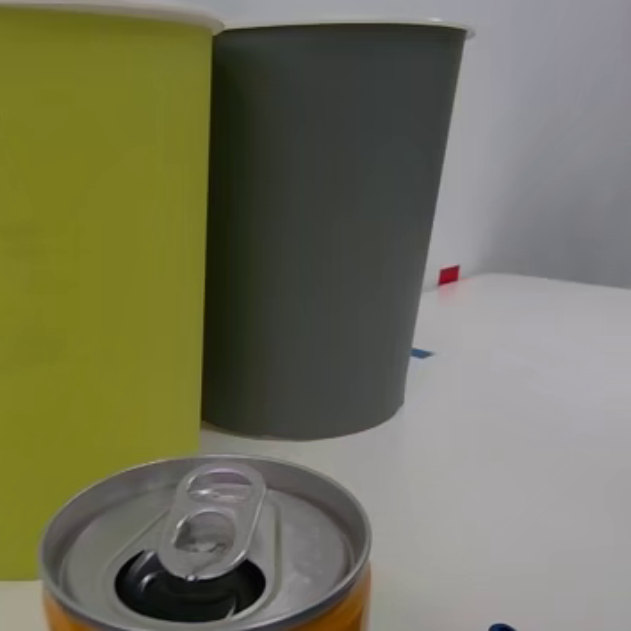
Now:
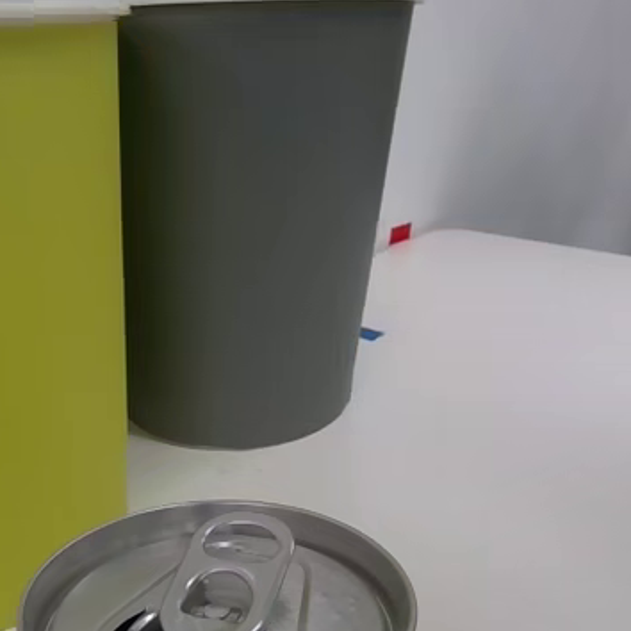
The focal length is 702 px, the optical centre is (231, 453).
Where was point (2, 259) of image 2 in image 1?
[108, 217]
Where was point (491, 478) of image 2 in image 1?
[535, 469]
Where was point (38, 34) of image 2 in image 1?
[152, 30]
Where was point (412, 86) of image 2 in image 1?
[462, 137]
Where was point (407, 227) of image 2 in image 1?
[456, 269]
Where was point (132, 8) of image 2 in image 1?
[219, 34]
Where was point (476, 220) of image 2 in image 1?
[523, 267]
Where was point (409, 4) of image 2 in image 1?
[461, 33]
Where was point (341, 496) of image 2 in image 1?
[391, 480]
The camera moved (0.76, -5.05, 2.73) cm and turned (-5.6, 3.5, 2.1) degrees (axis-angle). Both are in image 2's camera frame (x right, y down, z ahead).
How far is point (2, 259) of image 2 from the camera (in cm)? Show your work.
In image 1: (108, 217)
Lens distortion: small
With the camera's turn undone = (108, 217) rotated by (5.6, -3.5, -2.1) degrees = (47, 140)
Disparity in y = 140 - 259 = -119 px
Pixels from centre = 140 - 453 = -313 px
Depth = (focal length × move down - pixels from centre × move ahead) / disparity = (702 × (-5.05) - (-313) × 2.73) / (-119) = (-3545.1 - (-854.49)) / (-119) = -2690.61 / (-119) = 22.6 cm
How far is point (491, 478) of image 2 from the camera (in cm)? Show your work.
In image 1: (535, 469)
Lens distortion: small
With the camera's turn undone = (535, 469) rotated by (5.6, -3.5, -2.1) degrees = (485, 391)
Disparity in y = 391 - 478 = -87 px
Pixels from centre = 391 - 453 = -62 px
Depth = (focal length × move down - pixels from centre × move ahead) / disparity = (702 × (-5.05) - (-62) × 2.73) / (-87) = (-3545.1 - (-169.26)) / (-87) = -3375.84 / (-87) = 38.8 cm
